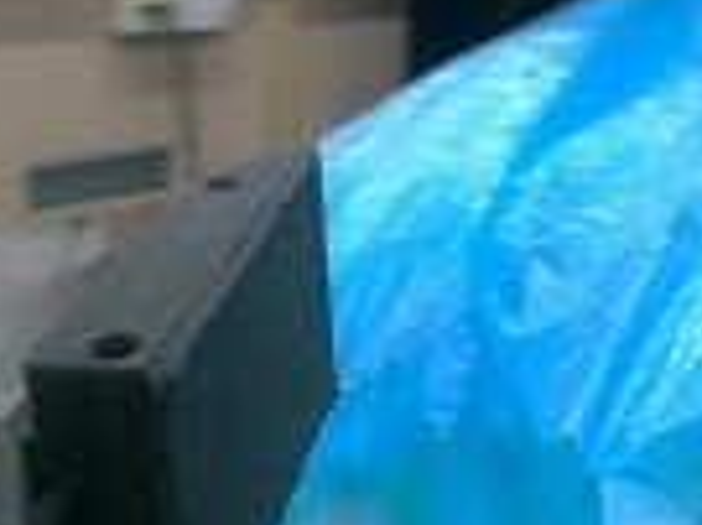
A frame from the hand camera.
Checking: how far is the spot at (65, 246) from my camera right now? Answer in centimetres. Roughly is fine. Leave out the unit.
243
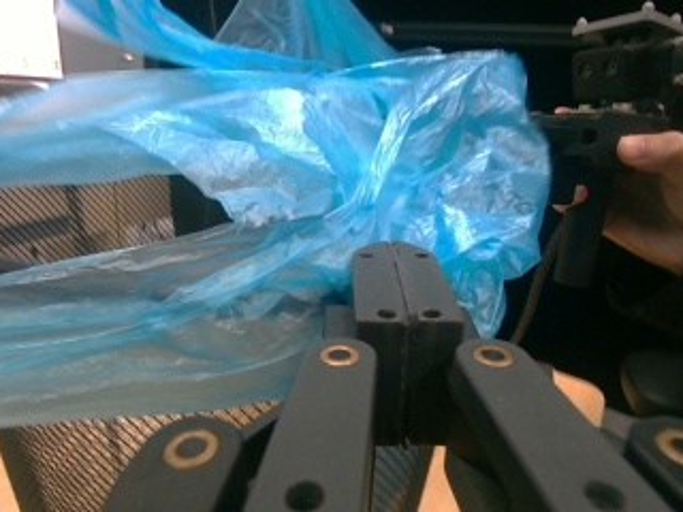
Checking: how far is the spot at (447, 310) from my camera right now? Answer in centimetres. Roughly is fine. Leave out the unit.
8
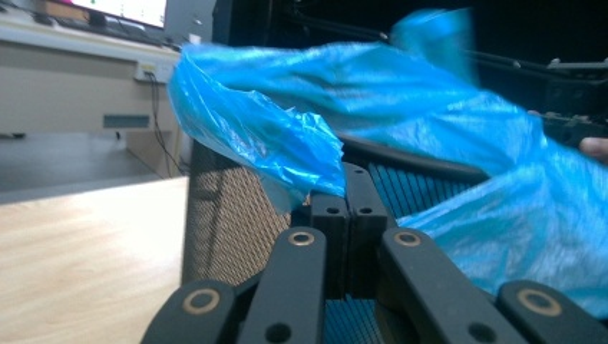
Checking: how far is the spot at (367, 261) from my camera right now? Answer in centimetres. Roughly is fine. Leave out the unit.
8
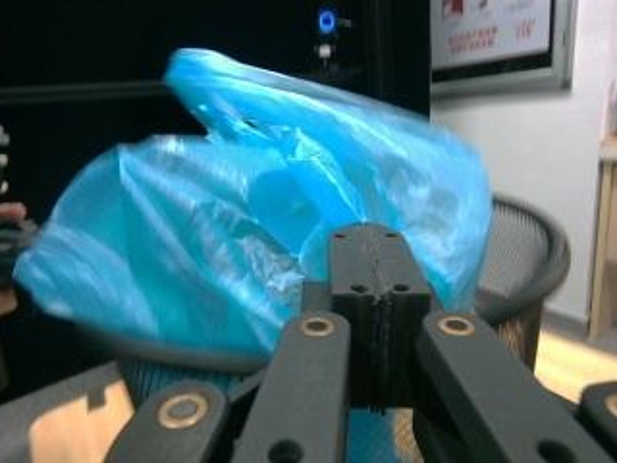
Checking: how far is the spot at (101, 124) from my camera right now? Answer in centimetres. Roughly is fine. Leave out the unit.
124
